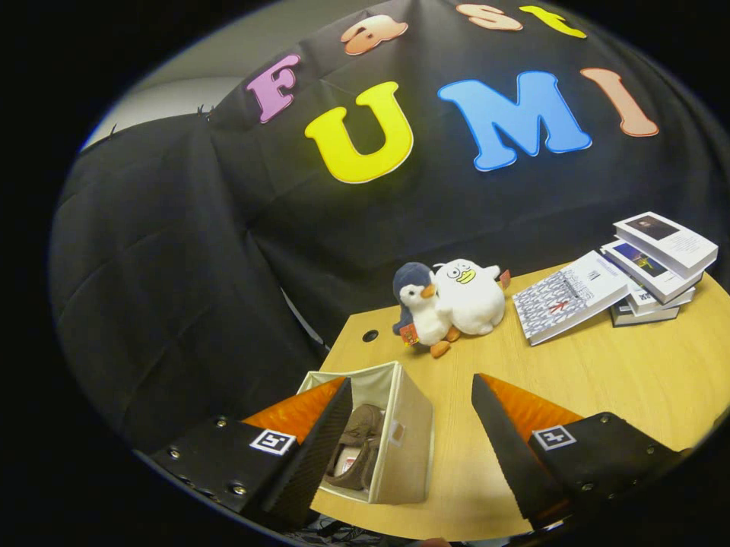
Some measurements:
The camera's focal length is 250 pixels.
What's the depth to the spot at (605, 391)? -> Its depth is about 217 millimetres.
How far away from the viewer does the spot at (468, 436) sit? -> Close to 316 millimetres.
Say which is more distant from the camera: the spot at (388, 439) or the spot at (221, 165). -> That would be the spot at (221, 165).
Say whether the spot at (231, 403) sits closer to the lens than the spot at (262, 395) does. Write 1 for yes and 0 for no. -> 1
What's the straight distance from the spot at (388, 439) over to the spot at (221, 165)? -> They're about 1140 millimetres apart.
